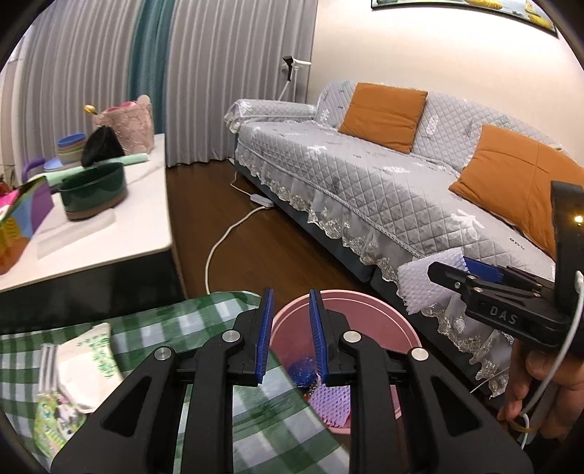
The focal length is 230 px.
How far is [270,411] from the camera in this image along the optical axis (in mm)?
178

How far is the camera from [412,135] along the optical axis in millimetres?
990

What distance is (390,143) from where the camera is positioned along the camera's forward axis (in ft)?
3.42

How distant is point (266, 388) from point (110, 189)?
1.218ft

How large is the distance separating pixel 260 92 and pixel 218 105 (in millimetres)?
434

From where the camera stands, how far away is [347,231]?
2.346 feet

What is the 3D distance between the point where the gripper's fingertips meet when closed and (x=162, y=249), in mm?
180

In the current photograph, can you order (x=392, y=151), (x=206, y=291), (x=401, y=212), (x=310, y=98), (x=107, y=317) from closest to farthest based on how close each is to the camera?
(x=107, y=317) → (x=401, y=212) → (x=206, y=291) → (x=392, y=151) → (x=310, y=98)

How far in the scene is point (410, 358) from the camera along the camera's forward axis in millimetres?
61

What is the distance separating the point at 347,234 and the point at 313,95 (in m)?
1.84

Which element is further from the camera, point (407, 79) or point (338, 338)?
point (407, 79)

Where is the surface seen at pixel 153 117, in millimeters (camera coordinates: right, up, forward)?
(-1158, 1007, 1411)

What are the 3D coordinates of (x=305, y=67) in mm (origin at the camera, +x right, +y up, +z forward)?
(132, 1719, 1790)

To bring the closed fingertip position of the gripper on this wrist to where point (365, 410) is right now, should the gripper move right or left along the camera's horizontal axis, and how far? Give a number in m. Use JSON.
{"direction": "right", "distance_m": 0.020}

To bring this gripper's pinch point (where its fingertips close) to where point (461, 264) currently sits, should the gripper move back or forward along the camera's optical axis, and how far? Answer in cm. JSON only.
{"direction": "forward", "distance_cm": 5.9}

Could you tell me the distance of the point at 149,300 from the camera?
0.825 feet

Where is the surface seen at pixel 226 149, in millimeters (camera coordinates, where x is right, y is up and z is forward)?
(-632, 846, 1967)

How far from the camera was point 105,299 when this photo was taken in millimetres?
209

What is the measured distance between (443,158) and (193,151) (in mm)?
1958

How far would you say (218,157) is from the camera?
77.90 inches

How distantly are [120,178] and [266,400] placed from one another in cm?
39.8

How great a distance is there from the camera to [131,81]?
1111 millimetres

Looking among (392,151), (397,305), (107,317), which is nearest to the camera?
(107,317)

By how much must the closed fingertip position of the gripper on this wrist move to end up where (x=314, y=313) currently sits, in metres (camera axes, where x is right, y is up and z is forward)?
(0.010, 0.001, -0.034)

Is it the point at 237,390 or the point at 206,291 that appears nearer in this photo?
the point at 237,390

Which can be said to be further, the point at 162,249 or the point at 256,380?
the point at 162,249

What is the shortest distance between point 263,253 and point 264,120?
1080 mm
